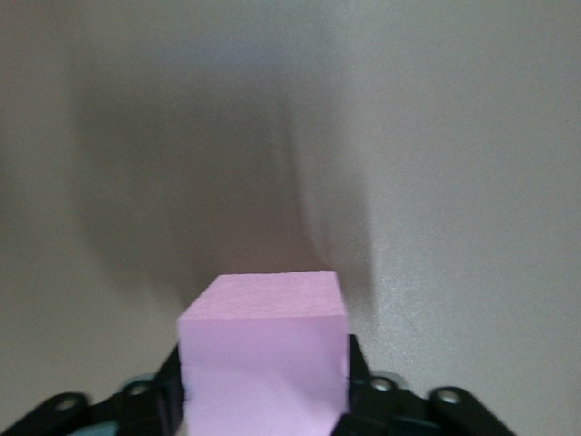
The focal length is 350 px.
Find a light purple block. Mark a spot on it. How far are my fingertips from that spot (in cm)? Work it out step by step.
Where the fingertips would meet: at (269, 347), depth ≈ 16.4 cm
Light purple block: at (263, 336), depth ≈ 11.7 cm
Ahead = object depth - fingertip depth = 11.7 - 16.4 = -4.7 cm
Right of the fingertips ≈ 0.1 cm
Down from the fingertips ≈ -2.1 cm
Straight-line distance = √(ahead² + right² + down²) = √((-4.7)² + 0.1² + (-2.1)²) = 5.1 cm
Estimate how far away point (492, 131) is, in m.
0.166
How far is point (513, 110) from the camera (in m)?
0.164
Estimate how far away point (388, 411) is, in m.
0.097
